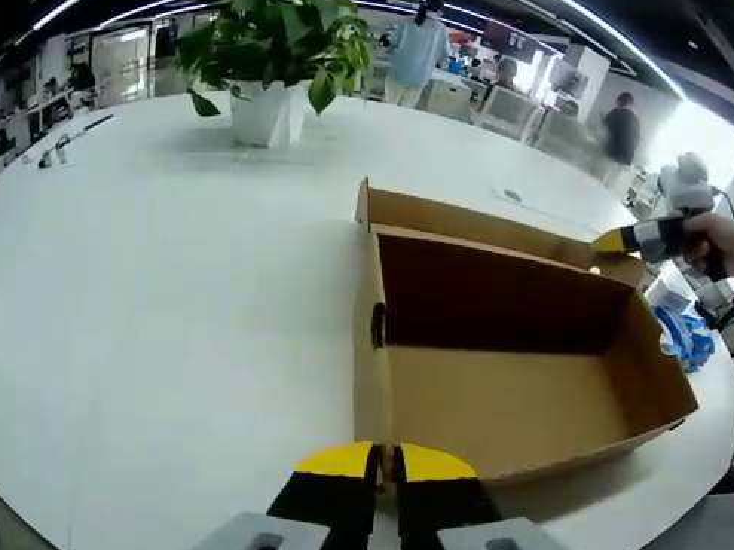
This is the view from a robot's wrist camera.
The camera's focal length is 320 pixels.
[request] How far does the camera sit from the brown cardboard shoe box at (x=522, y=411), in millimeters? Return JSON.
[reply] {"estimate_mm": 211}
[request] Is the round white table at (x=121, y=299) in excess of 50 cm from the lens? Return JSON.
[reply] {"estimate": false}
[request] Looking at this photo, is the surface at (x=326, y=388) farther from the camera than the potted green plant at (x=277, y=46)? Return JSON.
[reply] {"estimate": false}
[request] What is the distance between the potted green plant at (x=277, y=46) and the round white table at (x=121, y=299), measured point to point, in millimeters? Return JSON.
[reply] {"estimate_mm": 379}
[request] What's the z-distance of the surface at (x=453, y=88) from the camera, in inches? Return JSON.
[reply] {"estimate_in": 96.4}
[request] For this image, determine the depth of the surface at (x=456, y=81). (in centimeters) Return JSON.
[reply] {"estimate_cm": 258.7}
